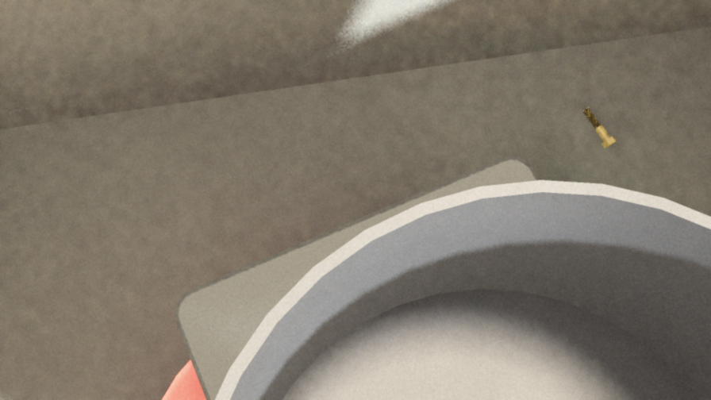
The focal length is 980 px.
Depth to the bolt at [599, 128], please. -> Maybe 18.4 in.
How much is the distance from the bolt at [599, 128] to pixel [144, 363]? -> About 9.6 in apart.
Which one is less deep in the scene, pixel [217, 177] or pixel [567, 399]? -> The closer one is pixel [567, 399].
how far away is pixel [218, 149] from the camera in this shot -> Somewhere near 18.8 in.
Tell me the distance between the camera and pixel [102, 381]. -> Depth: 18.2 in.
Give me the depth of pixel [353, 33]. -> About 16.2 in.
Checking: how far is pixel [620, 183] from my camera right now? -> Approximately 18.5 in.
